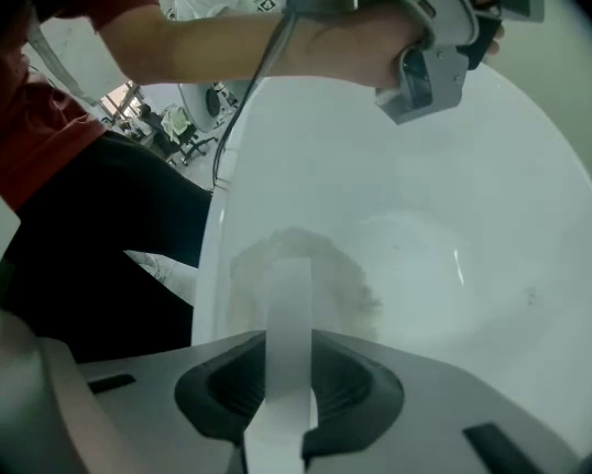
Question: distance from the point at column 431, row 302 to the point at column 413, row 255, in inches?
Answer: 7.0 in

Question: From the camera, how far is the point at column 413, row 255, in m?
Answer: 0.523 m

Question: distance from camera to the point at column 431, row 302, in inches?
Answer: 17.2 in

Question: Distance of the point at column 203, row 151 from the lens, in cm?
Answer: 248.0 cm

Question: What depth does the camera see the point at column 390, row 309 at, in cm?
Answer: 47.2 cm

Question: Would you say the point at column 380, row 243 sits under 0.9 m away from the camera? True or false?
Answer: True

